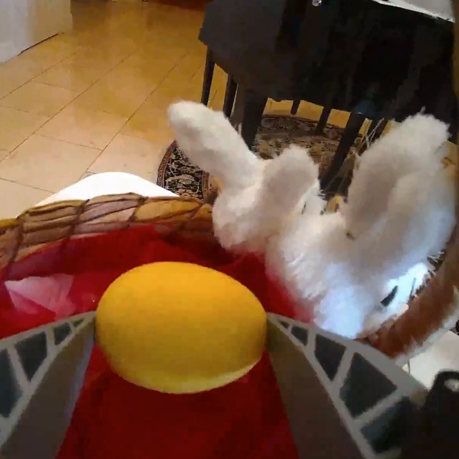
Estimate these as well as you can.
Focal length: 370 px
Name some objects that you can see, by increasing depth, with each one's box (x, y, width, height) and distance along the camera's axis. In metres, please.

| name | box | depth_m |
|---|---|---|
| white plush bunny | [169, 102, 285, 236] | 0.128 |
| patterned round rug | [157, 115, 185, 87] | 1.724 |

